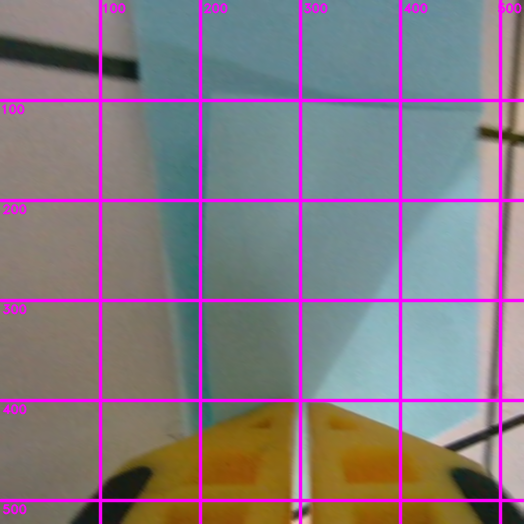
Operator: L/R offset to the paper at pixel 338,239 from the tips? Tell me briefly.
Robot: 1.0 cm right to line up with the paper at pixel 338,239.
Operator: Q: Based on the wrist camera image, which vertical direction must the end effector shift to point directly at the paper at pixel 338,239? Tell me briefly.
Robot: Go up.
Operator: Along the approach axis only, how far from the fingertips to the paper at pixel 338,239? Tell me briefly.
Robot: Looks like 2.9 cm.
